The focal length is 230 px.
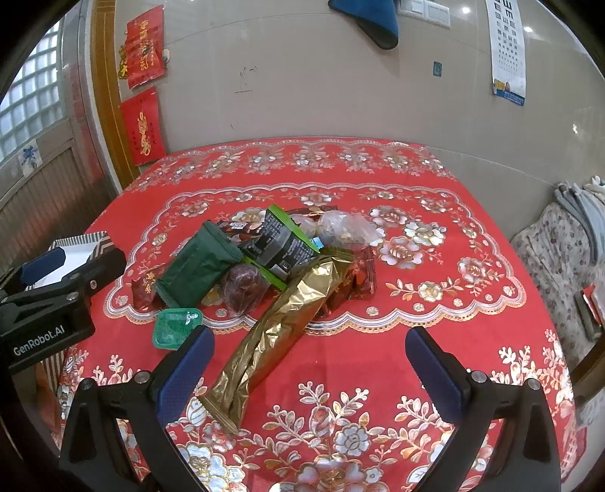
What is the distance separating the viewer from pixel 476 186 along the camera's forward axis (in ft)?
2.234

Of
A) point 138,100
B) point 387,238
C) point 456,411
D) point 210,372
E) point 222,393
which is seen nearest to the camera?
point 456,411

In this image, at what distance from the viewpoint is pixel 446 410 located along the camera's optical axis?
0.200ft

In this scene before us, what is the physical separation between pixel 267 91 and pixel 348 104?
0.763 feet

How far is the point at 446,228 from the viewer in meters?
0.308

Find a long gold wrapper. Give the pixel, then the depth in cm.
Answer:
(280, 325), 17.7 cm

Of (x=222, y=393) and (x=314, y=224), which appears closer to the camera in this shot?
(x=222, y=393)

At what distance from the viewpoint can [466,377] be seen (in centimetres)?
6.2

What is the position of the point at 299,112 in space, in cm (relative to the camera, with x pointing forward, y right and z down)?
(57.0, -2.6, -42.5)

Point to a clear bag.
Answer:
(348, 229)

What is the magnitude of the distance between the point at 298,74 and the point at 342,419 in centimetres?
72.1

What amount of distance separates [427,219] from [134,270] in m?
0.439

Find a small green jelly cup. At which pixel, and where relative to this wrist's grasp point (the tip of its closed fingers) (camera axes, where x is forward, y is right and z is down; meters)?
[174,327], offset (0.056, -0.127, 0.026)

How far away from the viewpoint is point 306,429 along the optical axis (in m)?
0.144

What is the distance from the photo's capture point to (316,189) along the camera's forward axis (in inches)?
15.13

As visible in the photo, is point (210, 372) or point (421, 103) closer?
point (210, 372)

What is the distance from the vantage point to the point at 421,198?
36.7cm

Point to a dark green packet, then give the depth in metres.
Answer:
(199, 265), 0.205 metres

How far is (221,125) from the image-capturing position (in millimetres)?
587

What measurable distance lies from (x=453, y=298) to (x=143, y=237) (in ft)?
1.467

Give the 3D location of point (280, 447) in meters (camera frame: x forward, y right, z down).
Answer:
(0.133, -0.021, 0.141)

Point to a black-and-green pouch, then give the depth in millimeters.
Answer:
[281, 244], 196 millimeters
